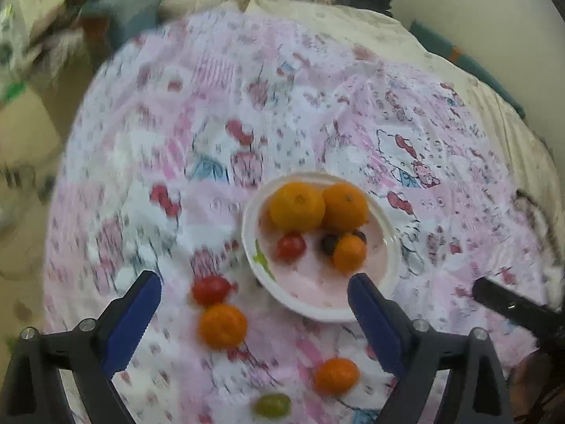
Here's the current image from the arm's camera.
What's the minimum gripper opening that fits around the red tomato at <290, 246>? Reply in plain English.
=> I'd estimate 3.1 cm.
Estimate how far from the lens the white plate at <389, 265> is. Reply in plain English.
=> I'd estimate 25.4 cm.
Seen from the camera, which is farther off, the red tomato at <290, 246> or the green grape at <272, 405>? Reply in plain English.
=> The red tomato is the more distant one.
